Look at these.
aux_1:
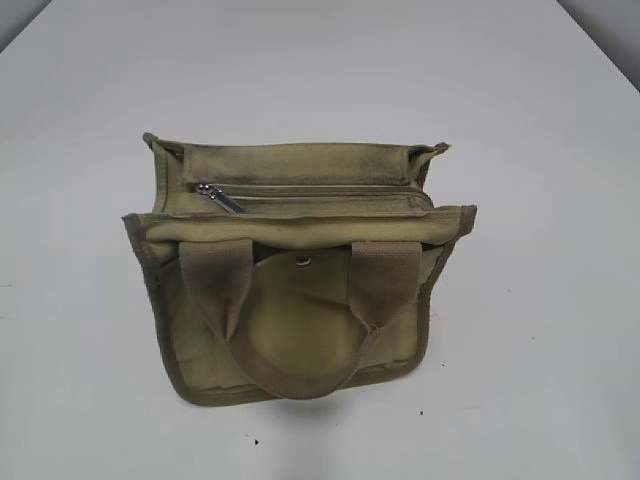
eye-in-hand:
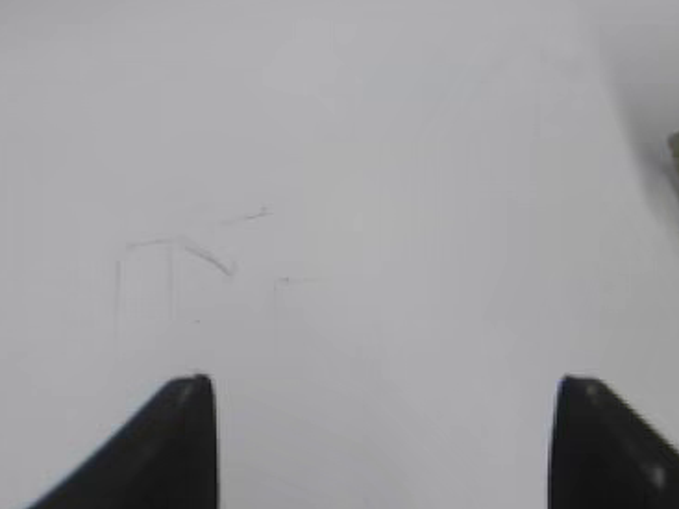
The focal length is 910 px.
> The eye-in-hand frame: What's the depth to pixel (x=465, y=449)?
31 cm.
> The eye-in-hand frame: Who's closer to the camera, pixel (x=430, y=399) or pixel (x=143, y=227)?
Pixel (x=430, y=399).
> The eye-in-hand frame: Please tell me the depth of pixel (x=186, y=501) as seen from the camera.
10 cm.
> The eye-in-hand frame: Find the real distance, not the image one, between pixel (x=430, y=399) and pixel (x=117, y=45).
24 cm.
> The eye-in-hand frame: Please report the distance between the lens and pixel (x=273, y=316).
34 cm.
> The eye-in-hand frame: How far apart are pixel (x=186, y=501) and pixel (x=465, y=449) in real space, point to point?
21 cm.
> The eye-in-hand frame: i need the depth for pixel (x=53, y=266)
36 cm.
